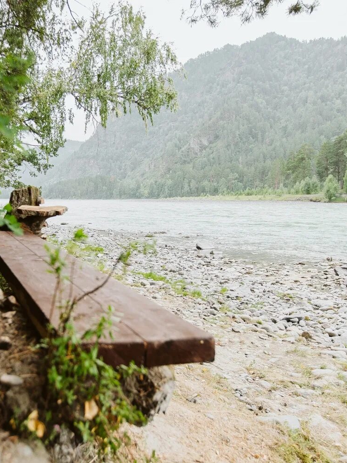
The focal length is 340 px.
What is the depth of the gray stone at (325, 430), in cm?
312.3
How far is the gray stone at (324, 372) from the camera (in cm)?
425.0
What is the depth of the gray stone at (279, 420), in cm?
315.4
